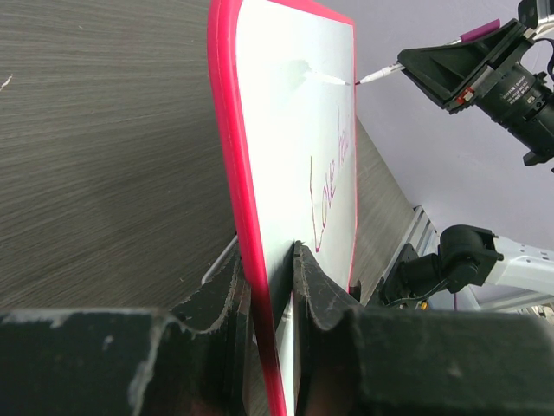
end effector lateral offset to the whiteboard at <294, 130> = Right by 11 mm.
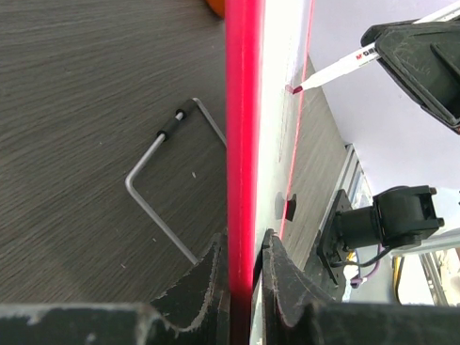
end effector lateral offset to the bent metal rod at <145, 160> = Left by 76 mm.
